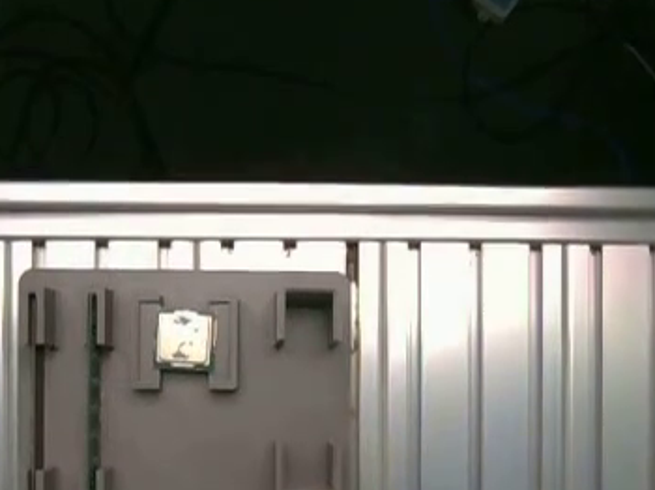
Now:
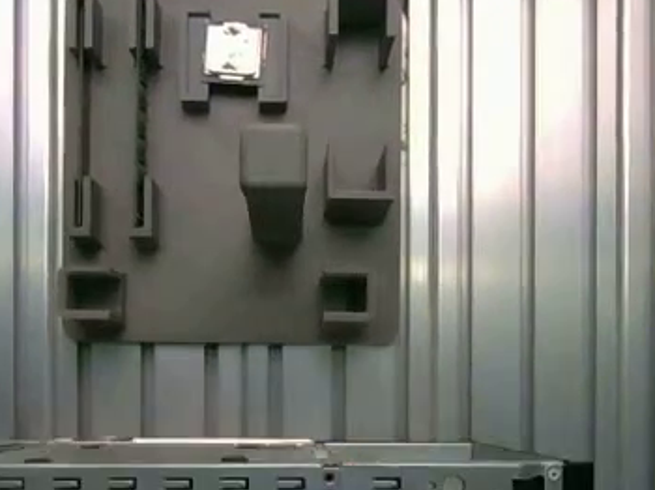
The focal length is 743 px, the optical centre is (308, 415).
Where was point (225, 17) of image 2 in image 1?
[176, 305]
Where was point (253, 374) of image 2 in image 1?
out of view
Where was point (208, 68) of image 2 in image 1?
[160, 356]
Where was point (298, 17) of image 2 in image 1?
[248, 299]
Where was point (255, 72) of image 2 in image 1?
[206, 359]
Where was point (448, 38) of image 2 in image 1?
[396, 310]
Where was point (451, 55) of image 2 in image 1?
[400, 327]
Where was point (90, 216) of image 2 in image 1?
out of view
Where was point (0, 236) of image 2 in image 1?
out of view
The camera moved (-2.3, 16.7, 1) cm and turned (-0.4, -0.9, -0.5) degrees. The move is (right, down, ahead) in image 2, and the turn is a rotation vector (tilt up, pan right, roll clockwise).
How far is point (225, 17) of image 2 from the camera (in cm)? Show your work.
Same point in image 1: (176, 305)
Lens distortion: small
Corrected for the turn = (176, 305) rotated by (0.4, 0.9, 0.5) degrees = (189, 299)
Parallax in y = 299 - 17 = 282 px
Pixels from centre = 299 - 415 = -116 px
Depth = (focal length · move down - pixels from centre · move ahead) / parallax = (743 · 16.7 - (-116) · 1) / 282 = (12408.1 - (-116)) / 282 = 12524.1 / 282 = 44.4 cm
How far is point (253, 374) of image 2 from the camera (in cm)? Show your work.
Same point in image 1: out of view, so can't triangulate
Depth ≈ 45.7 cm
